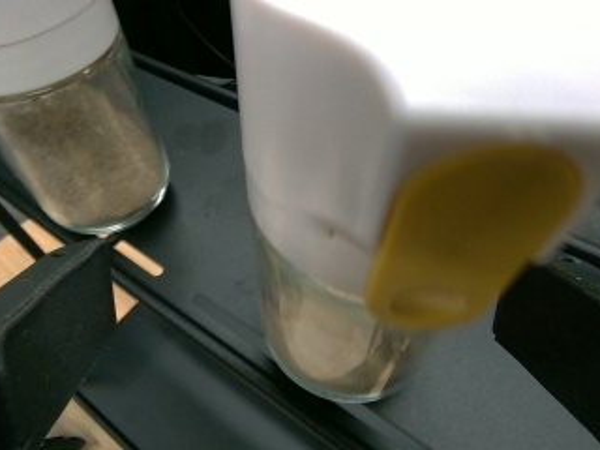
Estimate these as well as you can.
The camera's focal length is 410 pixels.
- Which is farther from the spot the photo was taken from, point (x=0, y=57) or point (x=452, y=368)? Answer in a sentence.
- Seen from the camera, of point (x=0, y=57) and point (x=452, y=368) the further one is point (x=452, y=368).
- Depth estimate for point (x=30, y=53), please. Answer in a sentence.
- Point (x=30, y=53) has a depth from the camera of 12.8 cm.
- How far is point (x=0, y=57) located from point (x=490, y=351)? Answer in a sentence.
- The segment joining point (x=0, y=57) and point (x=490, y=351) has a length of 20.6 cm.
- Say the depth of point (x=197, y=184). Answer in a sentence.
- The distance between the lens and point (x=197, y=184) is 21.4 cm.
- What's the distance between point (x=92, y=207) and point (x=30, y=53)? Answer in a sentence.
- From point (x=92, y=207) to point (x=30, y=53) it is 6.8 cm.
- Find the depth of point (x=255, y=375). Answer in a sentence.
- The z-distance from the camera to point (x=255, y=375) is 15.0 cm.
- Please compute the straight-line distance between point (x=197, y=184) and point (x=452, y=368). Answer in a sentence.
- As the crow flies, point (x=197, y=184) to point (x=452, y=368) is 14.7 cm.
